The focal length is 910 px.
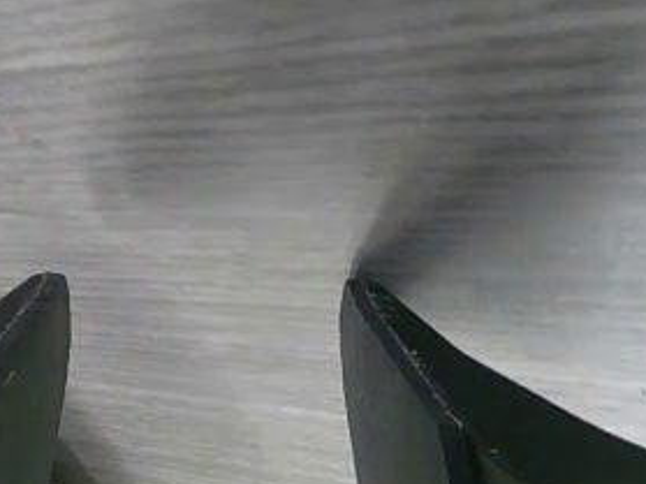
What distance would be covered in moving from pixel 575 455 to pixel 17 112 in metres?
0.11

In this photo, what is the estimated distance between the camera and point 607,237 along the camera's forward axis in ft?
0.42

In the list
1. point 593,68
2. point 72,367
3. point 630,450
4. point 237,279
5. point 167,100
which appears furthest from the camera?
point 72,367

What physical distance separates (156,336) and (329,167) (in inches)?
2.58

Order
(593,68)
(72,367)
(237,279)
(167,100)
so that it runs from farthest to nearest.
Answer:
(72,367) → (237,279) → (167,100) → (593,68)

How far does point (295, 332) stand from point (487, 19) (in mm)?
74

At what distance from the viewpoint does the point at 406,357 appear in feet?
0.35

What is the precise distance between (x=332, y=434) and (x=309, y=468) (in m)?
0.02

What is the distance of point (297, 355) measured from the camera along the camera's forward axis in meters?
0.17

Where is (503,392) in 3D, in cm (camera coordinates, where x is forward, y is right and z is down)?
(9.8, 1.8, 1.5)

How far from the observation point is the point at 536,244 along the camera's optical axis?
134mm

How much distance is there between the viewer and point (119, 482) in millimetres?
237

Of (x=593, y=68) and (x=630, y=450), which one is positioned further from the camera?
(x=593, y=68)

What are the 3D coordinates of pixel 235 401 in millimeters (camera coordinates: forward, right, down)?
(190, -19, 33)

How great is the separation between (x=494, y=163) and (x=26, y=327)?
0.07 m

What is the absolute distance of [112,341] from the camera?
0.19 metres

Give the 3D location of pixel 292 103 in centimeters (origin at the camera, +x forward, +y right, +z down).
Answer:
(12.9, -0.4, -2.0)

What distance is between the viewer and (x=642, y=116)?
0.375 feet

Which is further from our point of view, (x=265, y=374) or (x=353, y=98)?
(x=265, y=374)

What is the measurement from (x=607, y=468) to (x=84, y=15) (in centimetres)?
9.3

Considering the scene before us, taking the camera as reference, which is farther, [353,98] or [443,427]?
[353,98]

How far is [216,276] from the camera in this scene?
163mm

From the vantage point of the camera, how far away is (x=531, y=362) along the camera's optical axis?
15.2 centimetres
